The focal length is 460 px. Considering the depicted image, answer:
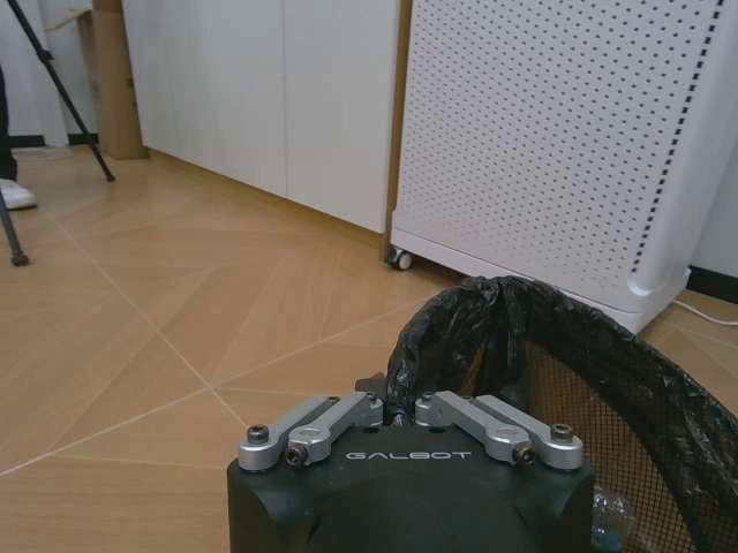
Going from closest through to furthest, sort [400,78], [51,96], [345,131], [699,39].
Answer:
[699,39] → [400,78] → [345,131] → [51,96]

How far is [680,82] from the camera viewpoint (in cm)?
59.4

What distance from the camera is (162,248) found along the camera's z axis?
3.688ft

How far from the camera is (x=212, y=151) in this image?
1.564m

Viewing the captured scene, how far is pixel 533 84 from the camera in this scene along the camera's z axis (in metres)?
0.733

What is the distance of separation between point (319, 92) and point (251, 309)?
0.574 metres

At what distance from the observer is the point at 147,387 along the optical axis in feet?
2.101

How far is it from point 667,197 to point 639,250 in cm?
8.5

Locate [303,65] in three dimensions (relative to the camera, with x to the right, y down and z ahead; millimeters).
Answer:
(-166, -541, 1112)

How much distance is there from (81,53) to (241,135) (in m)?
1.397

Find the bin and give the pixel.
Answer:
[575,368]

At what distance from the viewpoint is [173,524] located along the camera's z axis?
1.477 feet

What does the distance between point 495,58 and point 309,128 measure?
1.773 feet

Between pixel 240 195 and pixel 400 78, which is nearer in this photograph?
pixel 400 78

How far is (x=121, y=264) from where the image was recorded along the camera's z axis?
3.362 feet

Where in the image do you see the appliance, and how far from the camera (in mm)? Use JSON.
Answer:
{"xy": [564, 137], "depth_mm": 720}

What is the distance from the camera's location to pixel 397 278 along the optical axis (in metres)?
1.022

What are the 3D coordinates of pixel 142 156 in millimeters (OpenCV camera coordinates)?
(-1053, -591, 2074)

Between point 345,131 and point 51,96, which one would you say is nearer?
point 345,131
